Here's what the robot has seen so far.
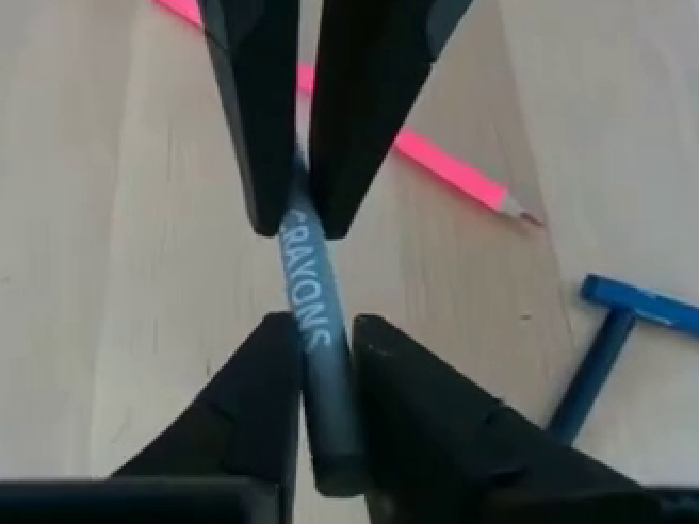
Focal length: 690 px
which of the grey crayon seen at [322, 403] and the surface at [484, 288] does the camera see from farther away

surface at [484, 288]

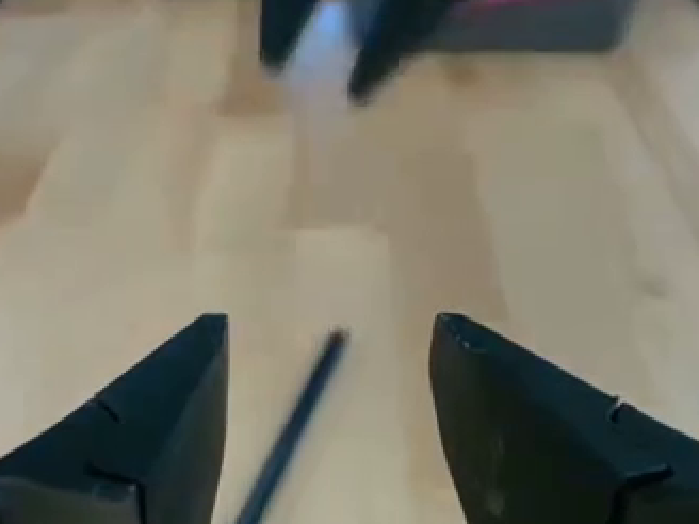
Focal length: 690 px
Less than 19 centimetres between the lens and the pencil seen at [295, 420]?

No

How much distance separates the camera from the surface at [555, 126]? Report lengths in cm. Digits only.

39.9

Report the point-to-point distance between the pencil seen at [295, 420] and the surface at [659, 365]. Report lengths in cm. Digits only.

14.4

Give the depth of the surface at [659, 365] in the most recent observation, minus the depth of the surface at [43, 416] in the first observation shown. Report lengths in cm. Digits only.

9.0

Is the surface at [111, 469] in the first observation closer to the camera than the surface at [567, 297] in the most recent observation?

Yes

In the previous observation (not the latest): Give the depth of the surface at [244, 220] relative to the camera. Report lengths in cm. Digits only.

22.4

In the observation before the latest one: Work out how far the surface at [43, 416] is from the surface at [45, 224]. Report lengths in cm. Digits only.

6.5

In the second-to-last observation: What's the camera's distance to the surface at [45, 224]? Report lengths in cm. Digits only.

22.2

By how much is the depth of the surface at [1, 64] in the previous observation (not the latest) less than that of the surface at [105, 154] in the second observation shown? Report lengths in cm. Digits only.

12.8

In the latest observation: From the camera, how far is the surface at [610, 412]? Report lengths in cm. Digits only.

7.6

